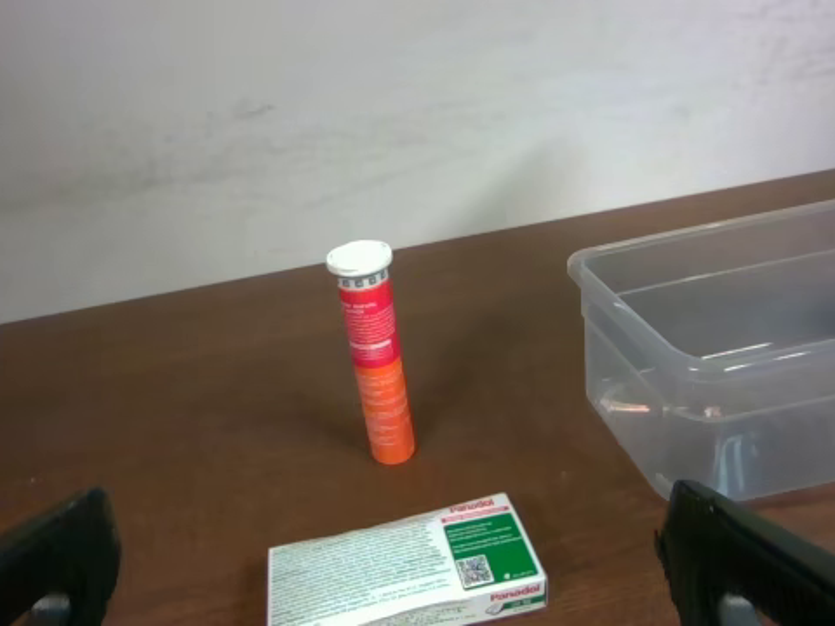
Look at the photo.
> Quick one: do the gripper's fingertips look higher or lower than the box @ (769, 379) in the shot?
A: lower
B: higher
A
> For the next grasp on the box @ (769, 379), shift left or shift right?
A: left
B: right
B
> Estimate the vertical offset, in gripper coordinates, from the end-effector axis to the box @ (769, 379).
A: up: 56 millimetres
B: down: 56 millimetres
B
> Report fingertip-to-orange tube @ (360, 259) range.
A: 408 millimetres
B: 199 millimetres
B
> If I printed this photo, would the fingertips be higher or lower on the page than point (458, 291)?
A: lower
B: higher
A
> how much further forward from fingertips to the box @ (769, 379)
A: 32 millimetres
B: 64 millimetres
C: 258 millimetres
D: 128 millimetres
D
